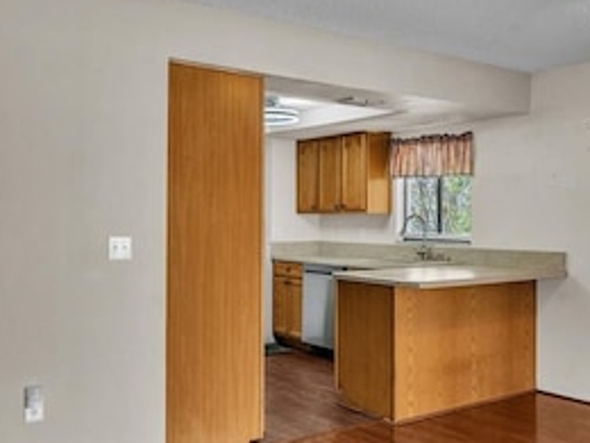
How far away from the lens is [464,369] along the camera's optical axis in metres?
4.72

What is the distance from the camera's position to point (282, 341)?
6909 mm

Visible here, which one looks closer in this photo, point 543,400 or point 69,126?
point 69,126

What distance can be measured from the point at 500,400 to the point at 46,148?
11.6 feet

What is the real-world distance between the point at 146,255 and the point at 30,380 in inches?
30.6

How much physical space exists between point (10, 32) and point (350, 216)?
450cm

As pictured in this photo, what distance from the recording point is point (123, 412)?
3.32m

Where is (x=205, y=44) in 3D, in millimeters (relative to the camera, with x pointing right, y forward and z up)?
(-464, 3590, 918)

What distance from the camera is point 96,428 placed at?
3.24 metres

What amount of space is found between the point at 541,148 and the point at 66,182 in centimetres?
351

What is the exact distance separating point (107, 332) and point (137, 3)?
5.25 feet

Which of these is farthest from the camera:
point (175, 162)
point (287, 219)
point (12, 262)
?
point (287, 219)

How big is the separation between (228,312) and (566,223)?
268 centimetres

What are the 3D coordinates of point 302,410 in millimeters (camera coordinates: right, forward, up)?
(57, 4633, -1287)

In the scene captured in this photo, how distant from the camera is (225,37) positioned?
3655 millimetres

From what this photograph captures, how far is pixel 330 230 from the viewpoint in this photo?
24.0 ft

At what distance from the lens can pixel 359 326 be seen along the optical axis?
4.67m

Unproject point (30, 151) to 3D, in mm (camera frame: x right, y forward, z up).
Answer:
(-1177, 3085, 311)

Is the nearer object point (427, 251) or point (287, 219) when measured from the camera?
point (427, 251)

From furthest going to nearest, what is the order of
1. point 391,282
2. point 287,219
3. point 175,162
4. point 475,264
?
point 287,219, point 475,264, point 391,282, point 175,162

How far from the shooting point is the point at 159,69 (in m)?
3.44

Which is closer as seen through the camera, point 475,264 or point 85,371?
point 85,371

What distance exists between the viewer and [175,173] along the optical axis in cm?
360
